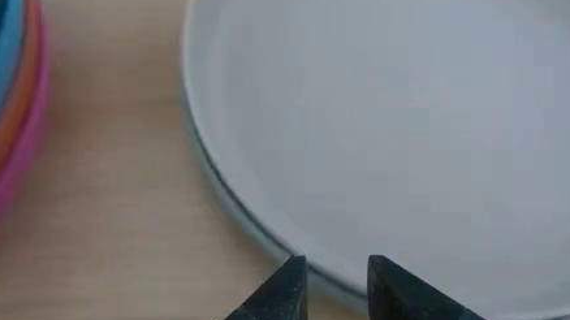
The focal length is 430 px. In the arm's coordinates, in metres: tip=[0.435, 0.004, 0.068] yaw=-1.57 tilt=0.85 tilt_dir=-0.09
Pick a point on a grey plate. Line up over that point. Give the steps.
Grey plate: at (448, 117)
Spot straight below the gripper: (324, 300)
Gap right in the picture ≈ 0.052 m
Gap up in the picture ≈ 0.076 m
Picture right, in the arm's axes = (cos(yaw), sin(yaw)) = (cos(-1.57), sin(-1.57)) = (0.001, -1.000)
Picture up, in the arm's axes = (-sin(yaw), cos(yaw)) = (1.000, 0.001)
Move = gap right · picture right + gap up · picture up = 0.052 · (0.001, -1.000) + 0.076 · (1.000, 0.001) = (0.076, -0.052) m
Goal = tip + move = (0.435, 0.004) + (0.076, -0.052) = (0.511, -0.048) m
Distance to move = √(0.076² + (-0.052)²) = 0.092 m
Lined up to begin with (within 0.02 m)? 0.092 ≥ 0.02, so no
